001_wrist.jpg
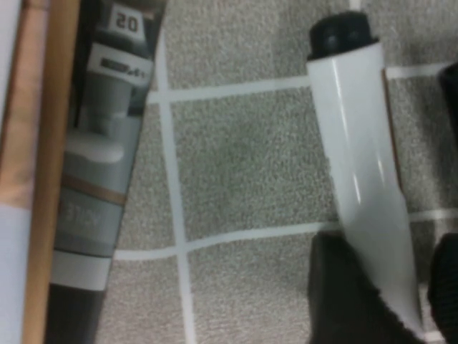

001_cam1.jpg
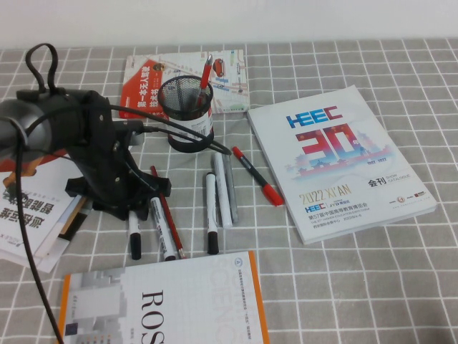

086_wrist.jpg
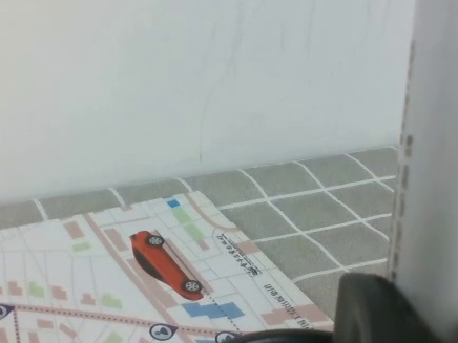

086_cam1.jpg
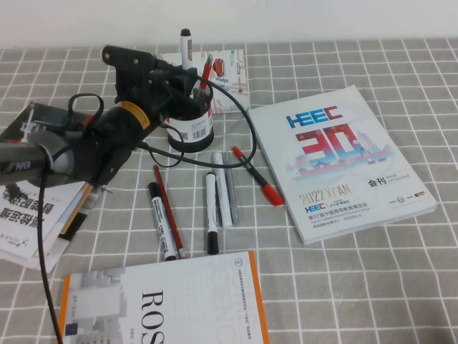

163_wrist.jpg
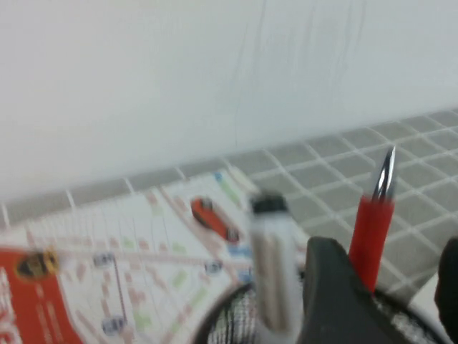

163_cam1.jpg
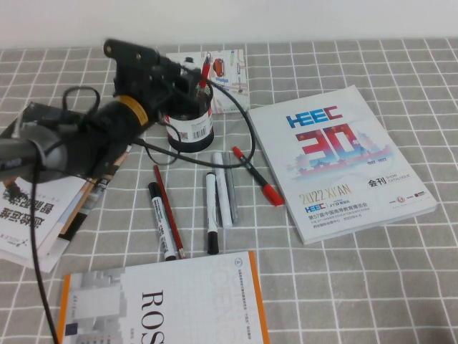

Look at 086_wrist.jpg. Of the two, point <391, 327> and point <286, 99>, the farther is point <286, 99>.
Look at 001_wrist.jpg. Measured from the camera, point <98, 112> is 10 centimeters away.
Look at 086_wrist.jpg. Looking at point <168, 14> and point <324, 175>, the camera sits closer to point <168, 14>.
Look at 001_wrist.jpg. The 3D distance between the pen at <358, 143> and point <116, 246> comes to 7 centimeters.
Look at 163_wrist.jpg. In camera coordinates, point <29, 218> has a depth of 37 centimeters.
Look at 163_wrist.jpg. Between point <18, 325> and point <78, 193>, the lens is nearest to point <18, 325>.
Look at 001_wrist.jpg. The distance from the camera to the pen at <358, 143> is 10 centimeters.
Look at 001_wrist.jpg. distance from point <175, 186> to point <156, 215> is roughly 1 centimeter
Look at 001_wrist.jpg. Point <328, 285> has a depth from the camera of 9 centimeters.
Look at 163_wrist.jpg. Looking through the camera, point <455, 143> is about 52 centimeters away.
